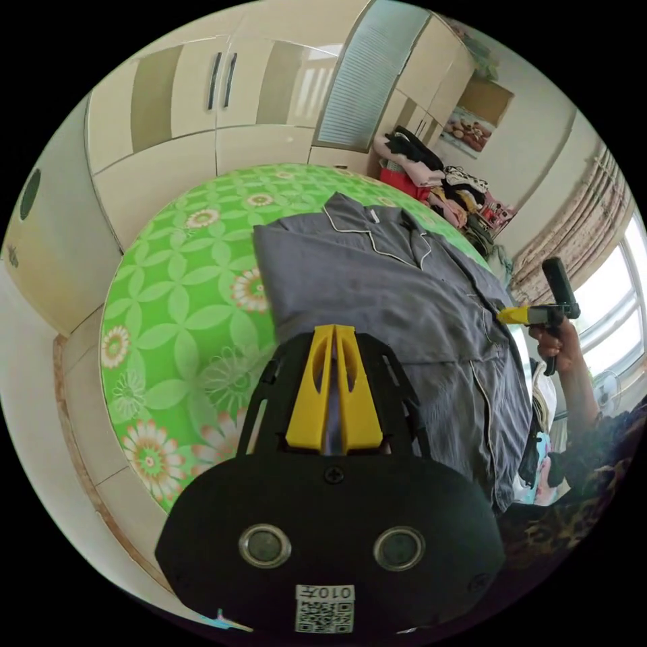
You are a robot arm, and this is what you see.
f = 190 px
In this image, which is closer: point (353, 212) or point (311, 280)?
point (311, 280)
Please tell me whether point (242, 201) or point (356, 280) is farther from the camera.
I'd go with point (242, 201).
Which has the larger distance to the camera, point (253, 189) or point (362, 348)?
Point (253, 189), I'd say.
